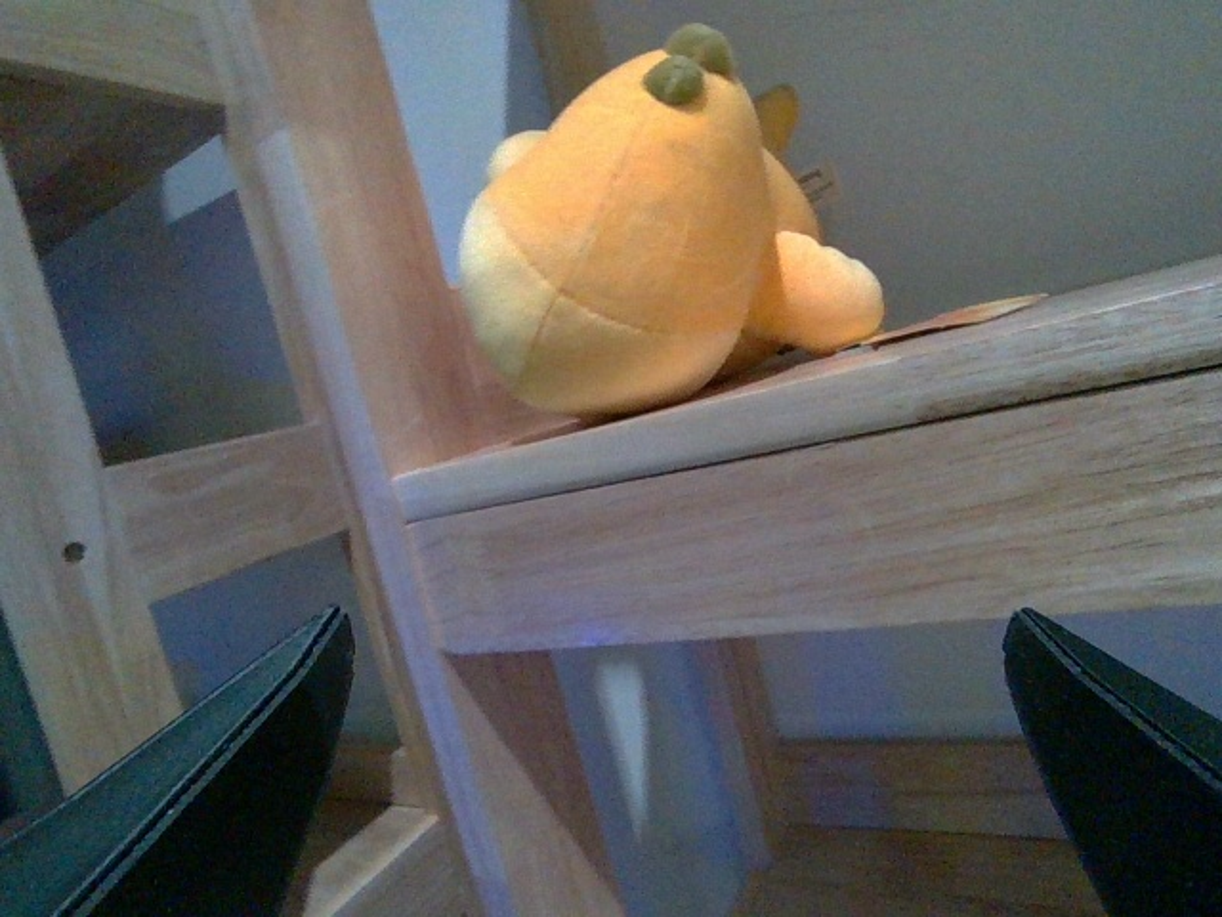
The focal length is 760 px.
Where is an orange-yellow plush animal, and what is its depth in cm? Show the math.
Location: (640, 230)
Endpoints: (557, 120), (717, 374)
Size in pixels = sqrt((717 - 557)^2 + (374 - 120)^2) = 300 px
Physical size: about 9.5 cm
Distance from the camera = focal length * physical size / size in pixels = 760 * 9.5 / 300 = 24.1 cm
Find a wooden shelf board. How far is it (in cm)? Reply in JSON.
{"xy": [821, 478], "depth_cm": 20.2}
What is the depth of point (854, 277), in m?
0.303
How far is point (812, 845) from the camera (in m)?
0.541
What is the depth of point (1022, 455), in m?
0.178
